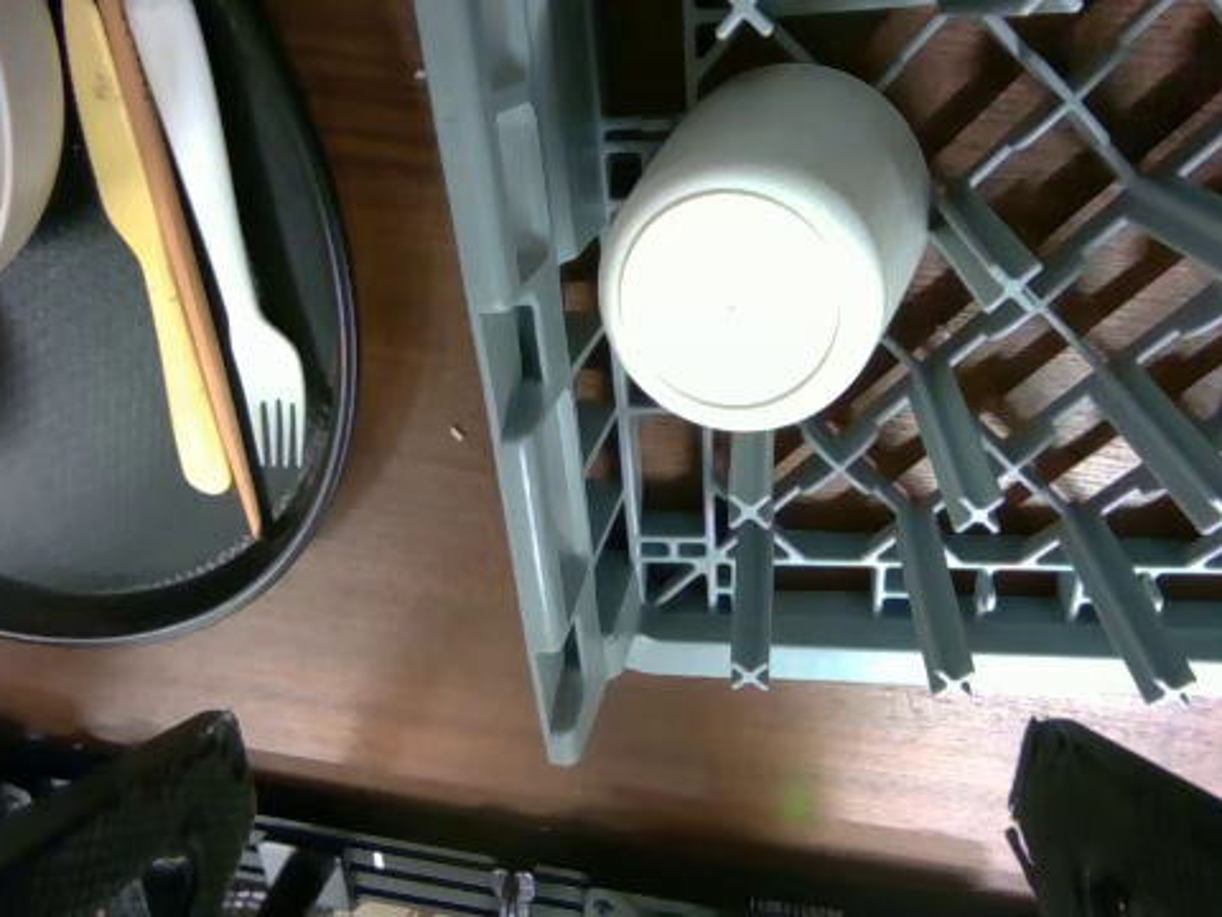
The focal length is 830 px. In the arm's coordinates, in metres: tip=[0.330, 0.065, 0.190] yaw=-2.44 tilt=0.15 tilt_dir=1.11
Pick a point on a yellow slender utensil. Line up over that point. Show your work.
Yellow slender utensil: pixel (100, 105)
Spot straight below the gripper: (698, 415)
Error right in the image ≈ -0.201 m
Error up in the image ≈ 0.051 m
Image right, in the arm's axes = (cos(yaw), sin(yaw)) = (cos(-2.44), sin(-2.44)) = (-0.764, -0.645)
Image up, in the arm's axes = (-sin(yaw), cos(yaw)) = (0.645, -0.764)
Move = error right × image right + error up × image up = -0.201 × (-0.764, -0.645) + 0.051 × (0.645, -0.764) = (0.186, 0.091) m
New position = tip + move = (0.330, 0.065) + (0.186, 0.091) = (0.516, 0.156) m
Length of the move = √(0.186² + 0.091²) = 0.207 m
Lined up to begin with (within 0.02 m)? 0.207 ≥ 0.02, so no
